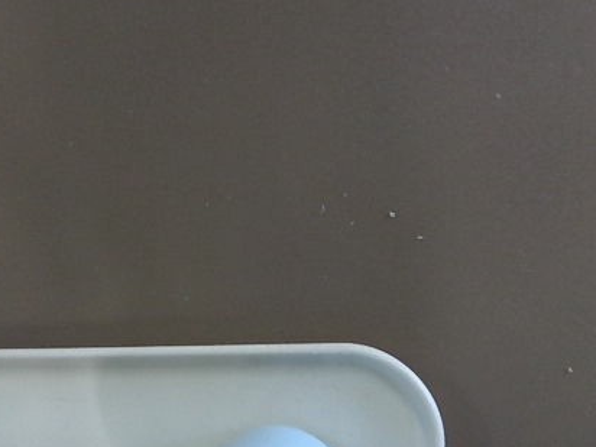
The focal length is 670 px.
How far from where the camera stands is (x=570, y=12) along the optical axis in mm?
231

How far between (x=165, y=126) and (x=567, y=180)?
14.6cm

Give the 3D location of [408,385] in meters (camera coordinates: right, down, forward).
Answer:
(0.040, 0.058, 0.238)

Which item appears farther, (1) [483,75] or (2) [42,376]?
(2) [42,376]

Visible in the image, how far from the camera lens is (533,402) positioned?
23.6 centimetres

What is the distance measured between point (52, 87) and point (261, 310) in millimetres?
119

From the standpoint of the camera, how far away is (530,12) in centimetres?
23.3

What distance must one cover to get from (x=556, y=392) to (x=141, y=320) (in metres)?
0.156

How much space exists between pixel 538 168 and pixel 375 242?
0.061 m

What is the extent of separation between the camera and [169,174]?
0.256m

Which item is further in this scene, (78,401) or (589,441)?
(78,401)

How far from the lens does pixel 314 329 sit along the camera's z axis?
9.77 inches

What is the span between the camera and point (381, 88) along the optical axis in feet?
0.795

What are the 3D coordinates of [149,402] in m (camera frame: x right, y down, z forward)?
(-0.058, 0.071, 0.258)

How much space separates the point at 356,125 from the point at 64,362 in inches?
5.81

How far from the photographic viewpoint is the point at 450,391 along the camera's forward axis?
9.47 inches

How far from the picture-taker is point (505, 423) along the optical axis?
23.8cm

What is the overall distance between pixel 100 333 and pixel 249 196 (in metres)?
0.082

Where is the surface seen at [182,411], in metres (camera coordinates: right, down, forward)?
(-0.045, 0.073, 0.256)

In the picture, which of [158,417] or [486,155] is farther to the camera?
[158,417]

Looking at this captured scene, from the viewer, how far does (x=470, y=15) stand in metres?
0.237
